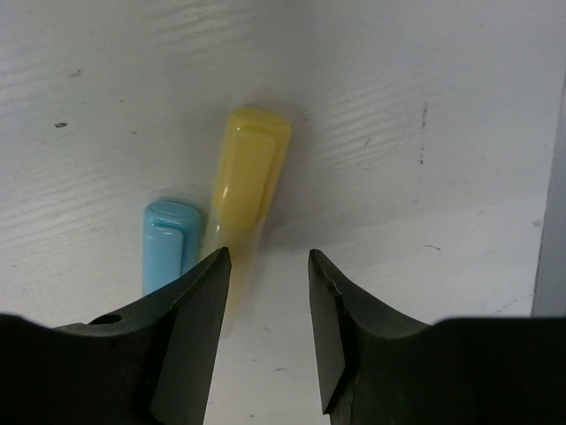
Scanning this photo from bottom to top, which of the yellow highlighter at pixel [248, 169] or the light-blue highlighter at pixel [169, 243] do you reach last?
A: the yellow highlighter B: the light-blue highlighter

A: the yellow highlighter

If this photo were flipped upside down, would the yellow highlighter at pixel [248, 169] appear below the light-blue highlighter at pixel [169, 243]?
A: yes B: no

A: yes

